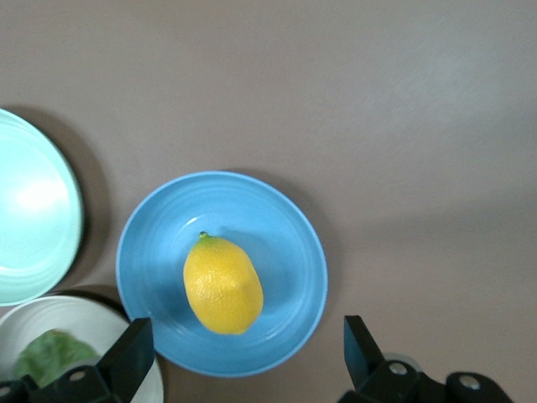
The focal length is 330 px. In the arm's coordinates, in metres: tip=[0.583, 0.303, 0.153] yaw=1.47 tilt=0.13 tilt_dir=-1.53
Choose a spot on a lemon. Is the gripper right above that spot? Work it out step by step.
Lemon: at (222, 285)
Spot straight below the gripper: (277, 246)
Error right in the picture ≈ -0.039 m
Error up in the picture ≈ -0.020 m
Picture right, in the arm's axes = (cos(yaw), sin(yaw)) = (cos(1.47), sin(1.47)) = (0.101, 0.995)
Picture up, in the arm's axes = (-sin(yaw), cos(yaw)) = (-0.995, 0.101)
Move = error right × picture right + error up × picture up = -0.039 × (0.101, 0.995) + (-0.020) × (-0.995, 0.101) = (0.016, -0.041) m
Target = tip + move = (0.583, 0.303) + (0.016, -0.041) = (0.599, 0.262) m
Distance to move = √(0.016² + (-0.041)²) = 0.044 m
Lined up (within 0.02 m)? 0.044 ≥ 0.02, so no
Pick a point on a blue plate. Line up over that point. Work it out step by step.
Blue plate: at (232, 206)
Spot straight below the gripper: (277, 246)
Error right in the picture ≈ -0.042 m
Error up in the picture ≈ 0.038 m
Picture right, in the arm's axes = (cos(yaw), sin(yaw)) = (cos(1.47), sin(1.47)) = (0.101, 0.995)
Picture up, in the arm's axes = (-sin(yaw), cos(yaw)) = (-0.995, 0.101)
Move = error right × picture right + error up × picture up = -0.042 × (0.101, 0.995) + 0.038 × (-0.995, 0.101) = (-0.042, -0.038) m
Target = tip + move = (0.583, 0.303) + (-0.042, -0.038) = (0.541, 0.265) m
Distance to move = √((-0.042)² + (-0.038)²) = 0.057 m
Lined up to begin with (within 0.02 m)? 0.057 ≥ 0.02, so no
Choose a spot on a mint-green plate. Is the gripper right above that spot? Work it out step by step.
Mint-green plate: at (39, 193)
Spot straight below the gripper: (277, 246)
Error right in the picture ≈ -0.238 m
Error up in the picture ≈ 0.049 m
Picture right, in the arm's axes = (cos(yaw), sin(yaw)) = (cos(1.47), sin(1.47)) = (0.101, 0.995)
Picture up, in the arm's axes = (-sin(yaw), cos(yaw)) = (-0.995, 0.101)
Move = error right × picture right + error up × picture up = -0.238 × (0.101, 0.995) + 0.049 × (-0.995, 0.101) = (-0.073, -0.232) m
Target = tip + move = (0.583, 0.303) + (-0.073, -0.232) = (0.510, 0.071) m
Distance to move = √((-0.073)² + (-0.232)²) = 0.243 m
Lined up (within 0.02 m)? 0.243 ≥ 0.02, so no
